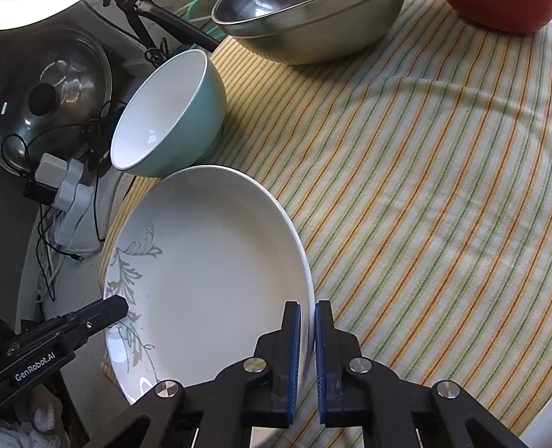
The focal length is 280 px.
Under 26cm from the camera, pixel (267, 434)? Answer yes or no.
yes

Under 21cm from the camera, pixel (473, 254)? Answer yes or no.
yes

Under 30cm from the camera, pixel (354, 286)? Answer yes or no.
yes

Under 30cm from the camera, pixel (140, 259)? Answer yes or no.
yes

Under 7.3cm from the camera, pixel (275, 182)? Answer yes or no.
no

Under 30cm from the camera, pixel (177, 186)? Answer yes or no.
yes

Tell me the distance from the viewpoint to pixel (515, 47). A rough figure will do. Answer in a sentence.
By my estimate, pixel (515, 47) is 12cm from the camera.

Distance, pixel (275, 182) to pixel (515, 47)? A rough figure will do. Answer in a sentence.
The distance of pixel (275, 182) from pixel (515, 47) is about 21cm.

